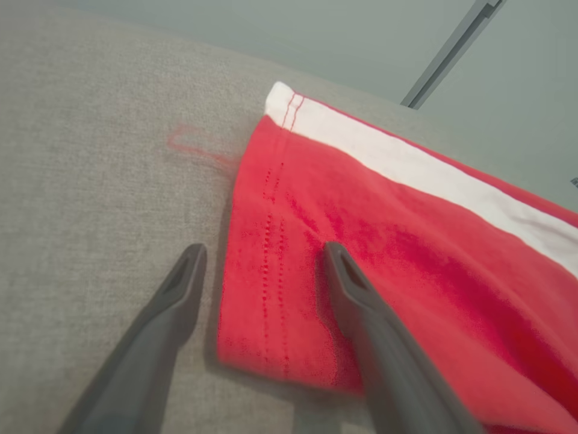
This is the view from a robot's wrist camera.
Question: Camera-to-spot at [320, 231] range, in centimeters?
Answer: 12.5

Question: The spot at [11, 104] — depth, in centimeters?
Answer: 11.2

Question: Tell me how far into the scene the spot at [313, 175] sits, measured from the camera. Measure in centimeters.
Answer: 14.4

Question: i need the depth for the spot at [163, 227]
Measure in centimeters.
Answer: 10.5

Question: Please determine how far apart the spot at [141, 295] and the spot at [320, 231] are. Measure in centimeters.
Answer: 7.2

Question: Is it more than 20 cm from the camera to the spot at [141, 295]? Write 1 for yes and 0 for no.
Answer: 0

Question: depth from camera for the spot at [80, 252]
Measure in centimeters.
Answer: 8.7

Question: Depth estimate for the spot at [435, 301], please. Measure in centimeters.
Answer: 12.5

